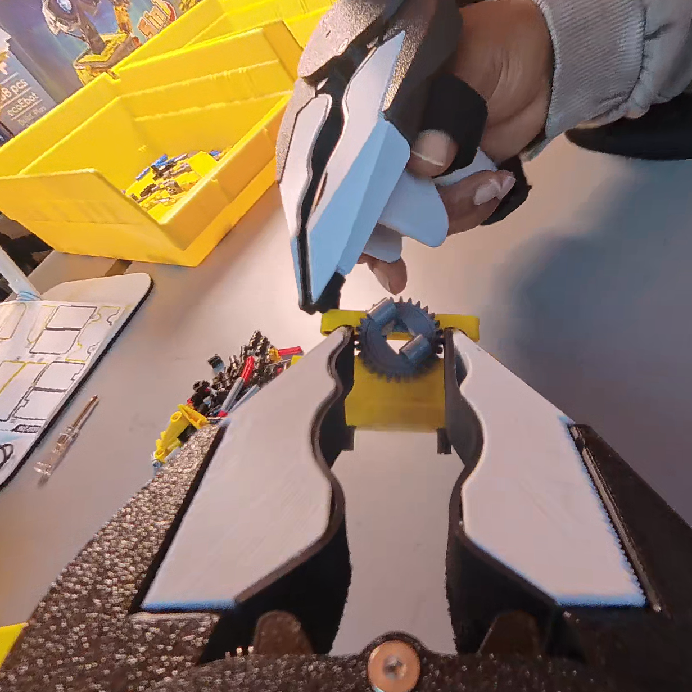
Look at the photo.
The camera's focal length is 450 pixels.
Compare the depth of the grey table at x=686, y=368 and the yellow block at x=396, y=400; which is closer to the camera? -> Pretty sure it's the yellow block.
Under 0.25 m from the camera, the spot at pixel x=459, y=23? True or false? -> True.
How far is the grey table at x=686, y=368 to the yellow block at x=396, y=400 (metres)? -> Looks like 0.141 m.
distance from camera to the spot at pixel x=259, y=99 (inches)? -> Maybe 19.6 in.
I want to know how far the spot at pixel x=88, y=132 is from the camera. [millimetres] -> It's roughly 607 mm from the lens.
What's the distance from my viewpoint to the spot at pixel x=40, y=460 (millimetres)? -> The camera is 344 mm from the spot at pixel x=40, y=460.
